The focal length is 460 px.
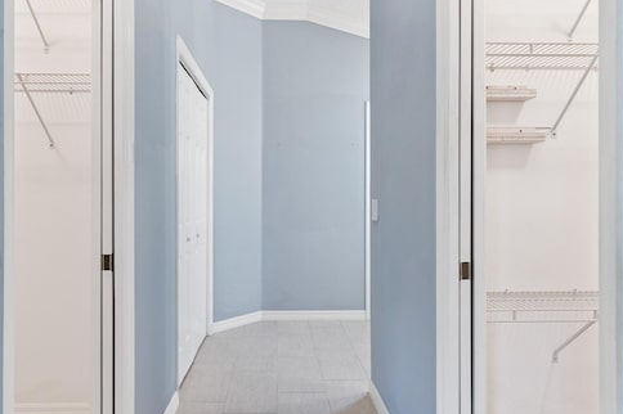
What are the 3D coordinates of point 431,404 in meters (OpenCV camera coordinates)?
(0.44, 0.73, 1.71)

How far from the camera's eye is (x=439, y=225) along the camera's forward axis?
64.9 inches

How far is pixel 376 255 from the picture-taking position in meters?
2.63

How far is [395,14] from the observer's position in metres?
2.23

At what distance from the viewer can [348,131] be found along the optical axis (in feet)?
15.6

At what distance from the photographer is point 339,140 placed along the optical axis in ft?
15.6

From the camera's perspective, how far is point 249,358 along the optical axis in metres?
3.44

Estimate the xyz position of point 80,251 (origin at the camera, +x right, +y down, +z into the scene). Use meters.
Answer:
(-1.27, 0.24, 2.42)

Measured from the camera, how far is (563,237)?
2108 mm

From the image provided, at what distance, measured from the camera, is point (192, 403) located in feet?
8.60

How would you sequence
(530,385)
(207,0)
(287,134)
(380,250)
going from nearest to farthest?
1. (530,385)
2. (380,250)
3. (207,0)
4. (287,134)

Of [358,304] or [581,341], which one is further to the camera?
[358,304]

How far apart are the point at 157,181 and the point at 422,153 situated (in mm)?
1233

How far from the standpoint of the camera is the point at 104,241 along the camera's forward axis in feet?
5.52

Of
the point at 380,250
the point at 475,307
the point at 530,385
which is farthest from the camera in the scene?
the point at 380,250

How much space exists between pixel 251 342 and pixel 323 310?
1.08m

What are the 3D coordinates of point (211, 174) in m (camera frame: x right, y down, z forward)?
(-0.89, -0.29, 4.00)

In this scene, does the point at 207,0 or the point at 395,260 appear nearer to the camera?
the point at 395,260

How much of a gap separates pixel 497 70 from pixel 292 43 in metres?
3.02

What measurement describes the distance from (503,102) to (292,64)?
300 centimetres

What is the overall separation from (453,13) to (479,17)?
10 cm

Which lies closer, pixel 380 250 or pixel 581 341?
pixel 581 341

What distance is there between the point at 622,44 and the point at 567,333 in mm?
1669
